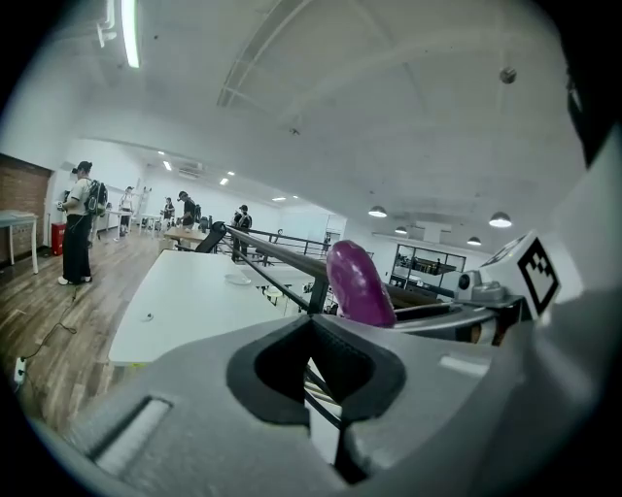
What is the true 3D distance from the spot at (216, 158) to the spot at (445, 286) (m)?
10.099
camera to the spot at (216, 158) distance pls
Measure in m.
2.384
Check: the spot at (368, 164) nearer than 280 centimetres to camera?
No
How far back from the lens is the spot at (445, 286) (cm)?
576.8
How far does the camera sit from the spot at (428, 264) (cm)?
642.3
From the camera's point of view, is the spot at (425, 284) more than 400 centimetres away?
Yes
